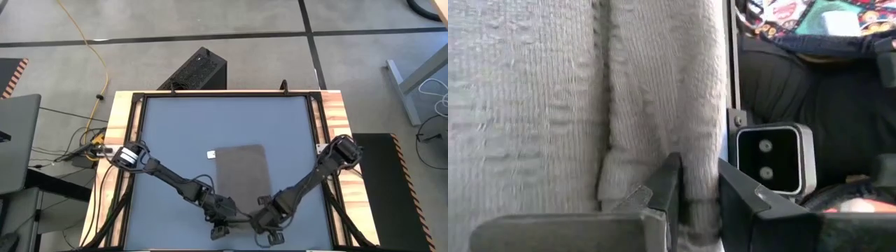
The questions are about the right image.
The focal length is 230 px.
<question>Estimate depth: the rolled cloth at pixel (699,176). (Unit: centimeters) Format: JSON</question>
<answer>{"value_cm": 8.8}</answer>
